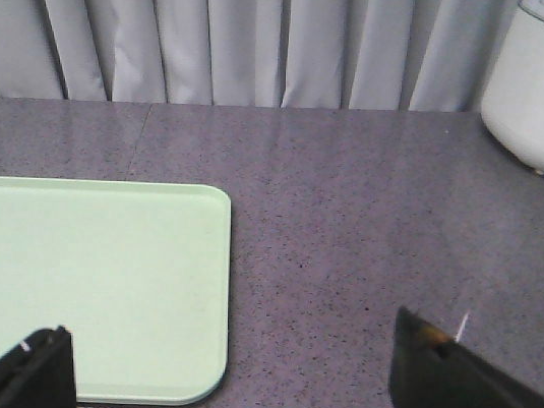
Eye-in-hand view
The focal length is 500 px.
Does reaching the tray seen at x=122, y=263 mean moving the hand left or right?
left
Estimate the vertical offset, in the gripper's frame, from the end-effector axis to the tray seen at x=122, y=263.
11.8 cm down.
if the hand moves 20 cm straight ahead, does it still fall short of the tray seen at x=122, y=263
Yep.
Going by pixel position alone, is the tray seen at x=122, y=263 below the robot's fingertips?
Nope.
